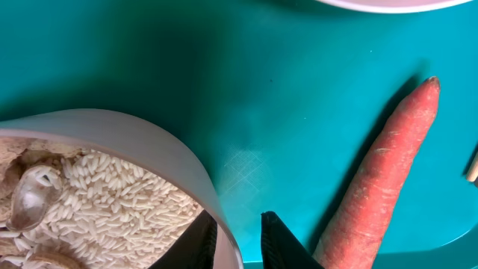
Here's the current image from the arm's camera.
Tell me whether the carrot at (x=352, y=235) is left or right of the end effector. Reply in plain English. It's right for the carrot at (x=352, y=235).
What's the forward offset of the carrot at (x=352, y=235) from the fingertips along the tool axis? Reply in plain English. Still 0.6 inches.
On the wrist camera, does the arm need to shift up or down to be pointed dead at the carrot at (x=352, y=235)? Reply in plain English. Go down to aim at the carrot at (x=352, y=235).
